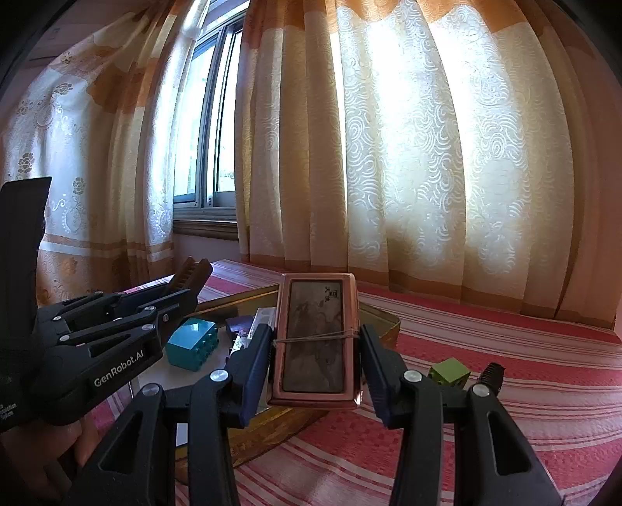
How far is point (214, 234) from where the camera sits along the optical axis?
77.8cm

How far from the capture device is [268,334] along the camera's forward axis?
108 mm

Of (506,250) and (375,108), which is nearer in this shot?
(506,250)

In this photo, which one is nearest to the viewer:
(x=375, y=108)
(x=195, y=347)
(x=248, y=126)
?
(x=195, y=347)

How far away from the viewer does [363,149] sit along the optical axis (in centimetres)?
41.5

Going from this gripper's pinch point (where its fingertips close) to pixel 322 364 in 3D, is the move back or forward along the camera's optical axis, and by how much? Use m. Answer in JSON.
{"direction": "back", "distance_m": 0.029}

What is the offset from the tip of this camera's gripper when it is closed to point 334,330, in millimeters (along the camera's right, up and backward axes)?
(8, 7, 19)

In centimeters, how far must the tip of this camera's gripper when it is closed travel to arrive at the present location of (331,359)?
2.9

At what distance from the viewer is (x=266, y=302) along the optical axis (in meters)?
0.365

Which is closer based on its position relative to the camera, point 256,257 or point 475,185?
point 475,185

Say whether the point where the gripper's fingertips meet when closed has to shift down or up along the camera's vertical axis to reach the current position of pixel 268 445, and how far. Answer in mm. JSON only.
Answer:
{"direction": "down", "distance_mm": 103}

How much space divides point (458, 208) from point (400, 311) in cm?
22.2

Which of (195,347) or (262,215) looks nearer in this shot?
(195,347)

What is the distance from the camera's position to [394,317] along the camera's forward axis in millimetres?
274

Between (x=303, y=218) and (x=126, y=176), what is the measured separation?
0.957 metres

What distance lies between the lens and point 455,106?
0.326 m

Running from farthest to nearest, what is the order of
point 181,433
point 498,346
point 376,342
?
point 498,346
point 181,433
point 376,342

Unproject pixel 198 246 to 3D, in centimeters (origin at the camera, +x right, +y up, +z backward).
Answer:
(-44.2, 8.2, -83.5)

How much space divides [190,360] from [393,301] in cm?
36.9

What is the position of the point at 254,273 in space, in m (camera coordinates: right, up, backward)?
(-0.148, -0.012, -0.576)

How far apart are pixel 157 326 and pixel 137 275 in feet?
3.453

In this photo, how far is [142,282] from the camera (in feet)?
2.811

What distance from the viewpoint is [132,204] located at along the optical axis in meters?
0.809

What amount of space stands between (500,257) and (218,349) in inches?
19.89

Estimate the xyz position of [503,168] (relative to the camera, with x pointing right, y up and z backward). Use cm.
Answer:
(34.9, 18.4, -30.8)

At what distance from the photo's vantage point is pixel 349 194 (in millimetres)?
466

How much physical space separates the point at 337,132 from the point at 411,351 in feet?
1.408
